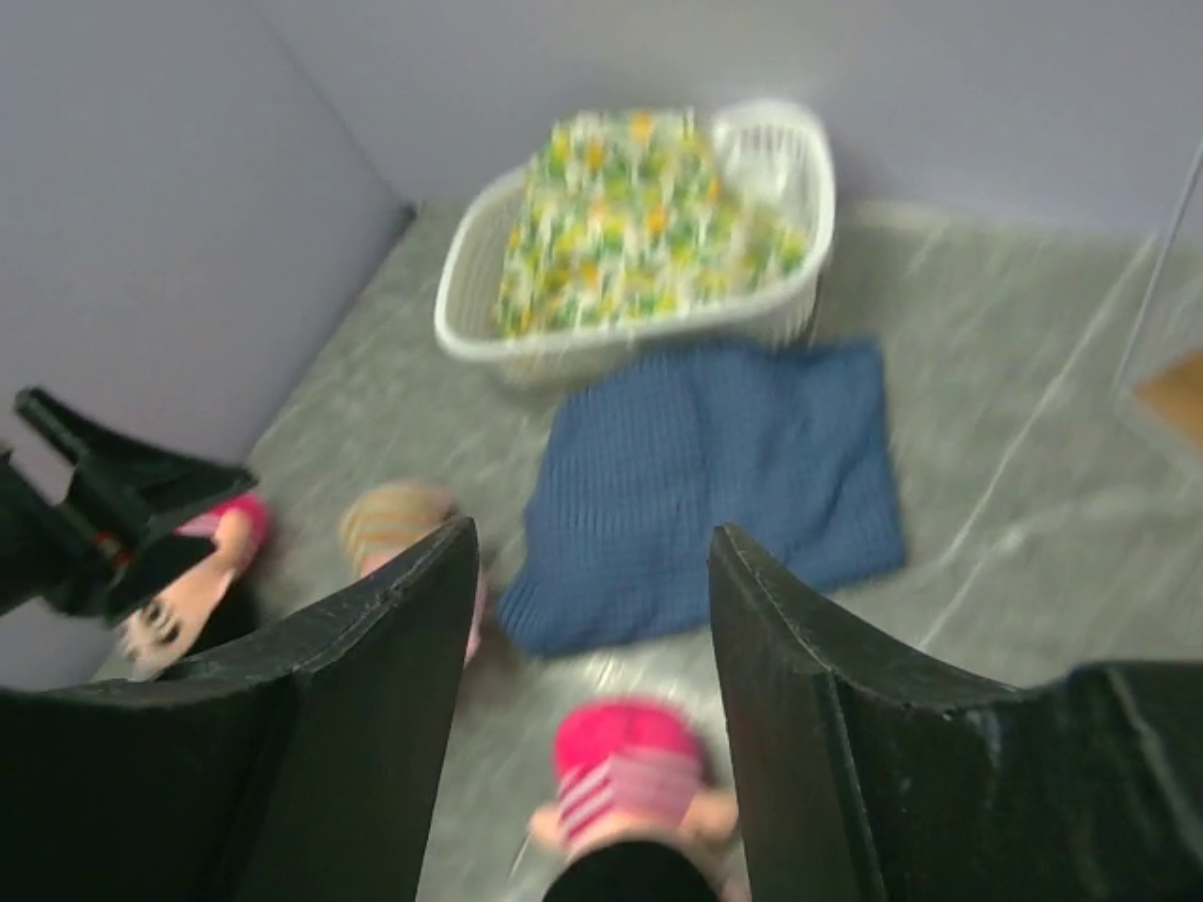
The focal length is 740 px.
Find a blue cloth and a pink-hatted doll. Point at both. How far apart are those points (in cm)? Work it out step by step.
Blue cloth: at (703, 436), depth ~ 54.8 cm
Pink-hatted doll: at (160, 630), depth ~ 59.8 cm
Difference in the image plane ~ 46.5 cm
Depth difference = 59.8 - 54.8 = 5.0 cm
Straight-line distance = sqrt(difference in the image plane**2 + depth difference**2) = sqrt(46.5**2 + 5.0**2) = 46.8 cm
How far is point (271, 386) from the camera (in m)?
0.855
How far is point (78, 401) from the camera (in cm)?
68.7
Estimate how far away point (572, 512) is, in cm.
55.7
